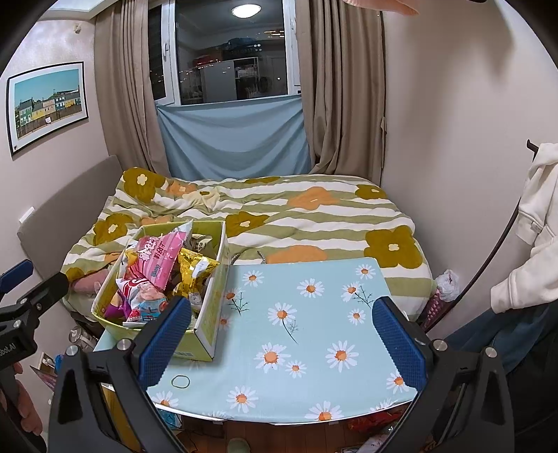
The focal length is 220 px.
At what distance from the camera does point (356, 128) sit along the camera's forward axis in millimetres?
1346

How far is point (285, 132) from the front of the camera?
154.3 cm

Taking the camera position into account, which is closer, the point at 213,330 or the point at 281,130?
the point at 213,330

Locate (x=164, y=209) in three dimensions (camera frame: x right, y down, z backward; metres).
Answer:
(-0.678, -0.105, -1.144)

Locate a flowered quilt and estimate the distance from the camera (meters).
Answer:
[297,216], 1.034 meters

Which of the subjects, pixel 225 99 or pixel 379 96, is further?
pixel 225 99

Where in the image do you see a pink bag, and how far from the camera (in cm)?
(159, 259), 33.2 cm

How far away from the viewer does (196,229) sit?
0.520 metres

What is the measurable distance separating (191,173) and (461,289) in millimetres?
1982

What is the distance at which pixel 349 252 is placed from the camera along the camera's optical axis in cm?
82.7

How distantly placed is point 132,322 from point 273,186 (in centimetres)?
110.0

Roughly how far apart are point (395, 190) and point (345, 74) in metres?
0.853

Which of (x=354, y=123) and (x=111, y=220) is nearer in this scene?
(x=111, y=220)

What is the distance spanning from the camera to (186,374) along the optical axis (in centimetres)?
30.6

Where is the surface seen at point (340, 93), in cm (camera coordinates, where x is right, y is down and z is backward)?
(39.8, -87.3, -116.5)

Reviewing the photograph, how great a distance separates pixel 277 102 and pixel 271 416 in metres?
1.689

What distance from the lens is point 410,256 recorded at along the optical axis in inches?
29.42

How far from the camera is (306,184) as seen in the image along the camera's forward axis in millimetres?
1266

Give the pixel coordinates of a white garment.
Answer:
[532,226]

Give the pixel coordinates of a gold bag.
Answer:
[196,275]

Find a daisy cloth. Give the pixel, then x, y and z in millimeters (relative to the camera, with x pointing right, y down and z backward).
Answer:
(315, 314), at (76, 182, -418)

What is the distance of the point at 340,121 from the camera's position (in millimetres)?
1284

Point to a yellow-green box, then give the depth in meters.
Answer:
[208, 331], 0.322 meters
